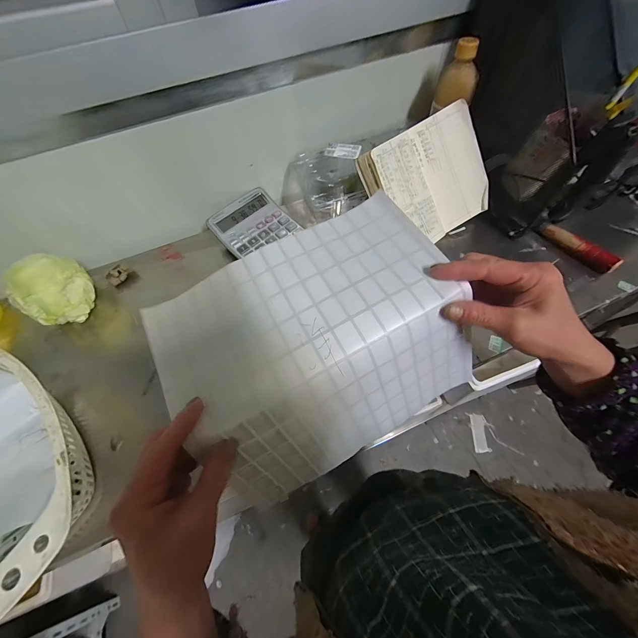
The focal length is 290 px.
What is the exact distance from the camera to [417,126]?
45.7 centimetres

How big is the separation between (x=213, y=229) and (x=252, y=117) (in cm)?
19.8

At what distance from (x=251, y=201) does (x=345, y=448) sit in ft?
1.526

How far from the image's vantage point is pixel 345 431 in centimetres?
29.3

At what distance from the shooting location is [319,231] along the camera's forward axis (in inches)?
11.84

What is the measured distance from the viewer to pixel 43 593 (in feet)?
2.046

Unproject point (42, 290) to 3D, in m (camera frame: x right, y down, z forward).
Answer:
(-0.406, -0.042, 0.418)

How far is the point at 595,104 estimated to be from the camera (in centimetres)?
40.4

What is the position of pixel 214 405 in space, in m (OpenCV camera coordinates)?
(-0.088, 0.073, 0.240)

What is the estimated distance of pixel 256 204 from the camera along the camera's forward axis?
1.805 feet

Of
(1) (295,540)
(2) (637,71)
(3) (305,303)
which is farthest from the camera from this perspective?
(1) (295,540)

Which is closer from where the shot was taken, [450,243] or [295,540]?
[450,243]

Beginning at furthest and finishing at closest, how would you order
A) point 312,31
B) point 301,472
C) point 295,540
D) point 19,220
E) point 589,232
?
point 295,540
point 589,232
point 312,31
point 19,220
point 301,472

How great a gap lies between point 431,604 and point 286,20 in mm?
790

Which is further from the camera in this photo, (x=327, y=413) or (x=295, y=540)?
(x=295, y=540)

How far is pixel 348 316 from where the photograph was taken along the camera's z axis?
25.4cm

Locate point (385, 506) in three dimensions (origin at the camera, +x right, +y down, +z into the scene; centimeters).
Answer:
(7.8, 22.1, 33.5)

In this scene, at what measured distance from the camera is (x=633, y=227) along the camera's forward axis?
0.525 meters

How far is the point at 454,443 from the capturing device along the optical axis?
4.062 ft

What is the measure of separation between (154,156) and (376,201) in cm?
39.6

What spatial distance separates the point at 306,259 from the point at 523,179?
0.433 meters

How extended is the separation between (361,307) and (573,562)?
8.78 inches

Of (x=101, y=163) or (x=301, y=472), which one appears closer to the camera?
(x=301, y=472)
